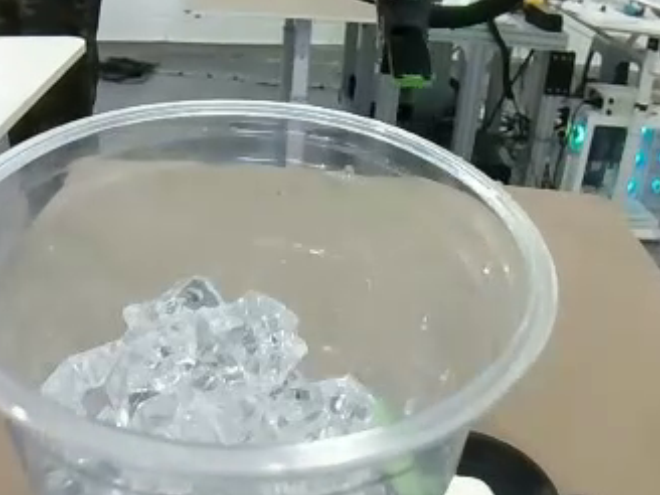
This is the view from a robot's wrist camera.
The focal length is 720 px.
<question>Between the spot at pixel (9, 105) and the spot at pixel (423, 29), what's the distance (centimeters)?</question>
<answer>62 centimeters</answer>
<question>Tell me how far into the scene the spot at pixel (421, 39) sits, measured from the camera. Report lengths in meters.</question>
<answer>About 0.42 meters.</answer>
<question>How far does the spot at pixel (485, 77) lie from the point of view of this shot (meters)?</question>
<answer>It's roughly 2.46 meters from the lens.</answer>
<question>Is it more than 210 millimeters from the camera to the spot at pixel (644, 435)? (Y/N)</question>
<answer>Y</answer>
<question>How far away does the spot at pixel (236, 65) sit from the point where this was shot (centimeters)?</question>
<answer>Roughly 414 centimeters.</answer>
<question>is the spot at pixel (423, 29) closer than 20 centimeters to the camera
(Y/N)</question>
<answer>N</answer>
